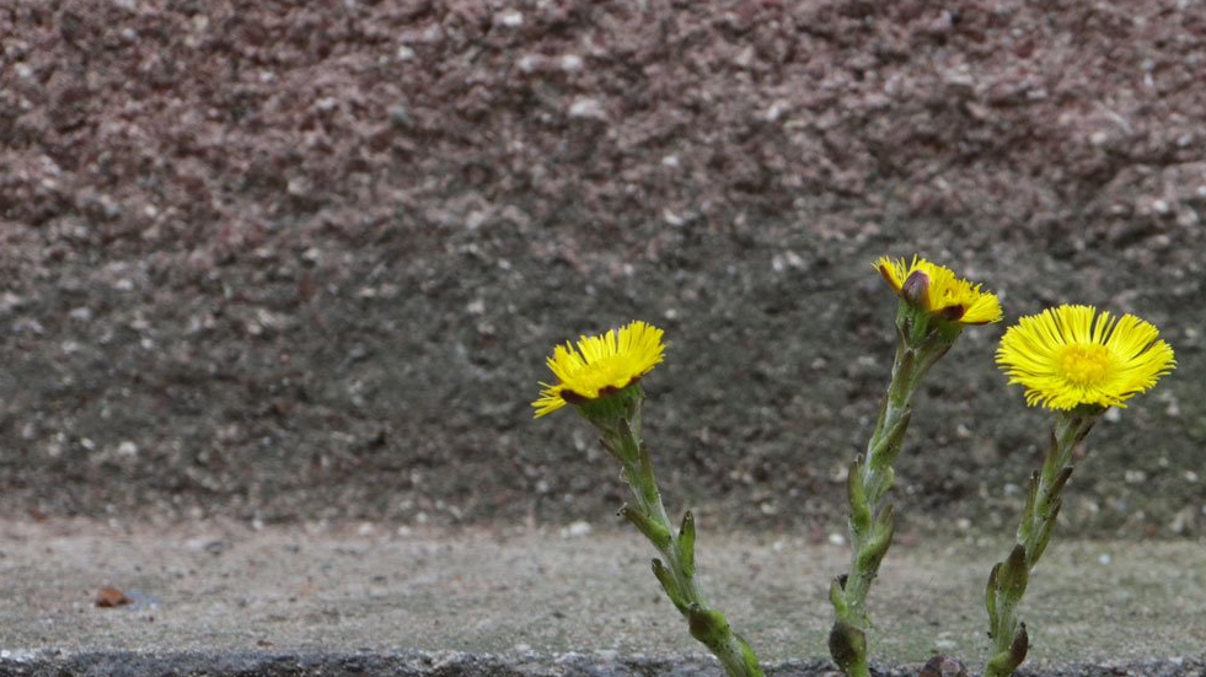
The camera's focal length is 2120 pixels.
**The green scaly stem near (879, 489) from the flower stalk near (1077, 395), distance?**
My estimate is 36 mm.

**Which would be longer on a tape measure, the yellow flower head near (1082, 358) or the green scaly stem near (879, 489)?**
Probably the green scaly stem.

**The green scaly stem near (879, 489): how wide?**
About 6 mm, judging by the image.

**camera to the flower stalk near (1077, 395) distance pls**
Roughly 283 mm.

